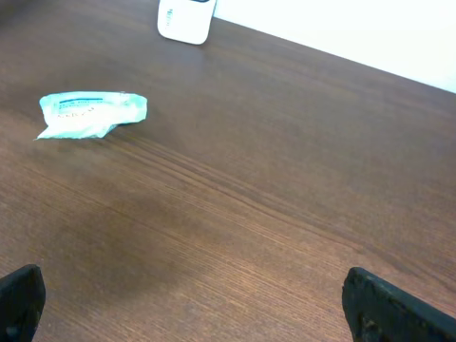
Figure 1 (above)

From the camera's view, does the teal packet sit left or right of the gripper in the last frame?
left
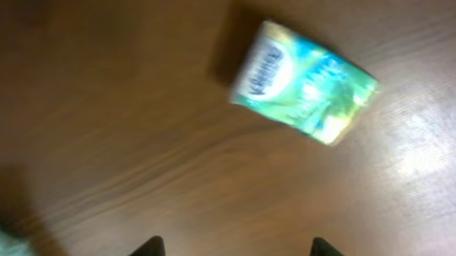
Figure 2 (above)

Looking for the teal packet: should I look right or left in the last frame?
right
